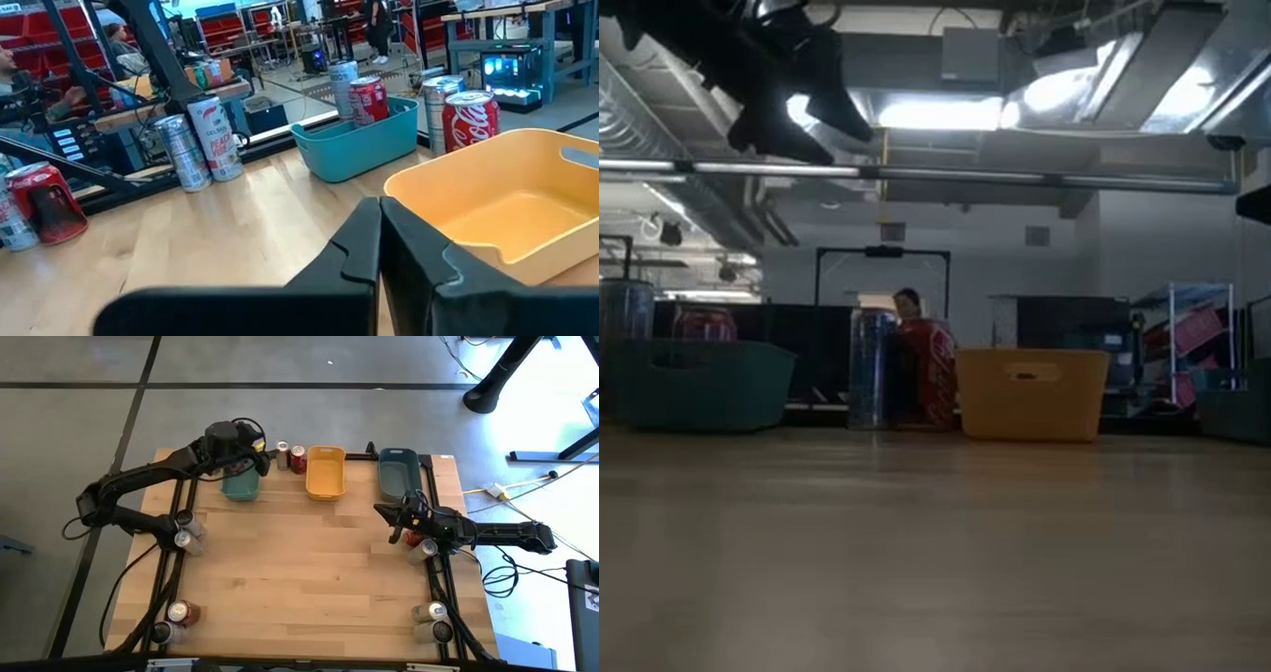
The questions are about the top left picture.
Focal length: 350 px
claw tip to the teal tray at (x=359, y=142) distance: 41 centimeters
